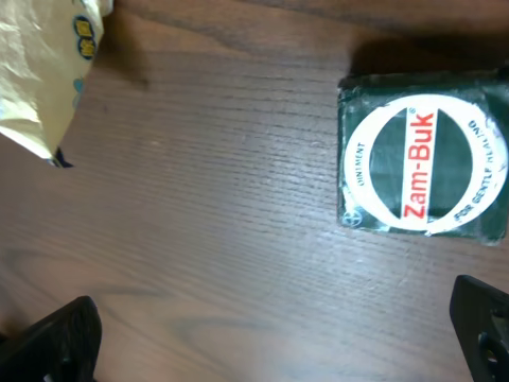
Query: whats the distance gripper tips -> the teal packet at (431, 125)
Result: 86 mm
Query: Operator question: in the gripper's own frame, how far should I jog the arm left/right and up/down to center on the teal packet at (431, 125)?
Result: right 59 mm; up 41 mm
